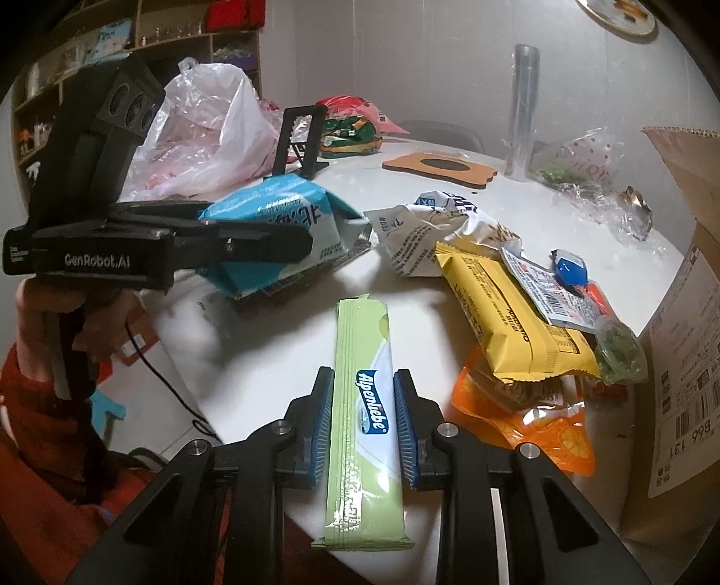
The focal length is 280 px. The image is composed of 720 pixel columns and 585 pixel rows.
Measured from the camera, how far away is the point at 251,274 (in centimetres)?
13.2

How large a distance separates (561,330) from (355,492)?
11.8 cm

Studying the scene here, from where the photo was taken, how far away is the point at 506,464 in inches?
2.44

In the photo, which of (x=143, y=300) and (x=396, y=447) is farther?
(x=143, y=300)

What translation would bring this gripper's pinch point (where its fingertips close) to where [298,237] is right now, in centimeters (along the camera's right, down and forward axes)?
(-3.1, -7.0, 0.4)

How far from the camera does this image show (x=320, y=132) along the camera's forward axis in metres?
0.376

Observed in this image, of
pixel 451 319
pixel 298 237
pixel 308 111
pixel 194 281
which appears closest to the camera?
pixel 298 237

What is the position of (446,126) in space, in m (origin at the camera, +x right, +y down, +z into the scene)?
(0.325, -0.663, 0.843)

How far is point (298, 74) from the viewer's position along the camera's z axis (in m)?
1.233

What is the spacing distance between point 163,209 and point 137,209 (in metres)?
0.020

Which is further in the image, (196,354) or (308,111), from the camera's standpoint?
(308,111)

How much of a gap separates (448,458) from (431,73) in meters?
1.308

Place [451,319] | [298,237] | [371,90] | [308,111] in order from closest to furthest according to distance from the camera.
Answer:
[298,237] < [451,319] < [308,111] < [371,90]

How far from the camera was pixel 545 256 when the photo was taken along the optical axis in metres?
0.226

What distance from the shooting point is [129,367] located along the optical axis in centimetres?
101.2

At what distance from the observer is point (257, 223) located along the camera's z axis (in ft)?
0.388

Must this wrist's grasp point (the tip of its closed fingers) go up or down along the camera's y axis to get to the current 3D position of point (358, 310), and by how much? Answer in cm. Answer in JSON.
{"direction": "up", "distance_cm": 3.4}

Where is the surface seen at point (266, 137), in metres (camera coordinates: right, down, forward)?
(-0.157, -0.282, 0.388)

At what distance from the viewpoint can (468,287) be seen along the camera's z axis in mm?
128

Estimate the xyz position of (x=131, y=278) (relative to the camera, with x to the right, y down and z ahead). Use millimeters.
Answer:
(-83, -10, 75)

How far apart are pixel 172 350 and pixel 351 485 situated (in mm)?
142

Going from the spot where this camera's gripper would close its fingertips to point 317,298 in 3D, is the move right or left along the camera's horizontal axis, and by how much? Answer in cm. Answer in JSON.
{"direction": "left", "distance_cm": 2.9}

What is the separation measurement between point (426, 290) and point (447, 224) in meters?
0.050

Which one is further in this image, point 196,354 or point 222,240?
point 196,354

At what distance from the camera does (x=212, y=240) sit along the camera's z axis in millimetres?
102

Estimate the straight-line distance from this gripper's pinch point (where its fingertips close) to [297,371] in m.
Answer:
0.036

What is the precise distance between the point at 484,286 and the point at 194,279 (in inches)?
8.63
